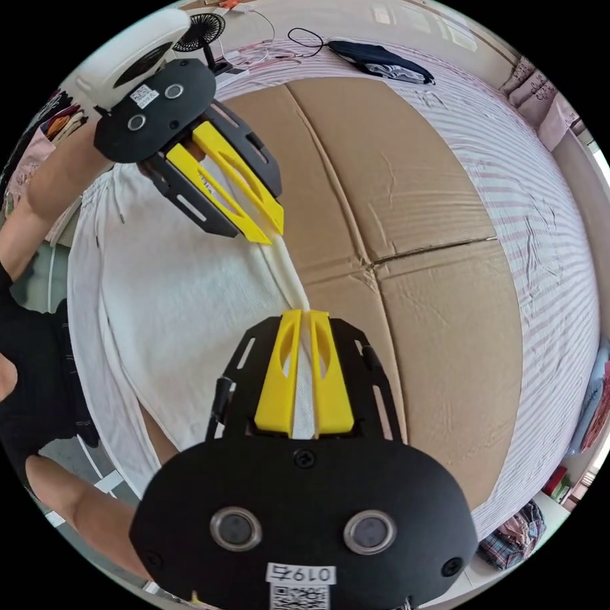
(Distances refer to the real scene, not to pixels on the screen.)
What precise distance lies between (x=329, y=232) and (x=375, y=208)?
0.280ft

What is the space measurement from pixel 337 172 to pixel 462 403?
0.439 meters

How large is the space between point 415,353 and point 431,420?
12.3cm

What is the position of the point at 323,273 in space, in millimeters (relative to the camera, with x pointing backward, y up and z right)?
(-248, 42, 25)

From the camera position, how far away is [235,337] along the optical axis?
244 mm

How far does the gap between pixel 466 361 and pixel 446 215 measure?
248 millimetres

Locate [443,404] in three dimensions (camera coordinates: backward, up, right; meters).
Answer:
(-0.224, -0.156, 0.222)

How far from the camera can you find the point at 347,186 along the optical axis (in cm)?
26.1

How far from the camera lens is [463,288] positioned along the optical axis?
0.238 metres

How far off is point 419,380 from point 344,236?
0.775ft

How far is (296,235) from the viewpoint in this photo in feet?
0.840

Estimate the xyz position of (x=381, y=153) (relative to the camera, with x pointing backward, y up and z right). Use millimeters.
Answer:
(-265, 283, 141)

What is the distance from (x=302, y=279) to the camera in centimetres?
24.7

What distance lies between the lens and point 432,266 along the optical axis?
24.4cm

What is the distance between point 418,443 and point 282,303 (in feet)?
1.023

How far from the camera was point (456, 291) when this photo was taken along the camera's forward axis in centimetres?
23.8

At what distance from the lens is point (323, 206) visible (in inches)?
10.20

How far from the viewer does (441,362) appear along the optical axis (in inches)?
9.08
